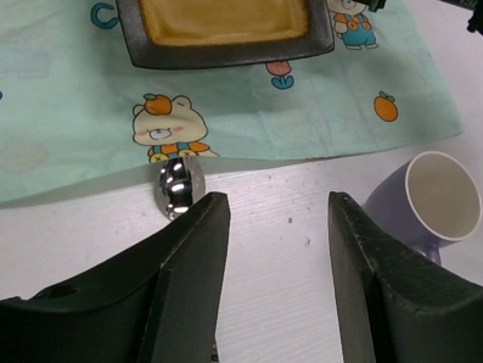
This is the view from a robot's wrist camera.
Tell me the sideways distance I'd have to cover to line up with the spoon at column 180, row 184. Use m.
left 0.09
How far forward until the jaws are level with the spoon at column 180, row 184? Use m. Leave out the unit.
0.15
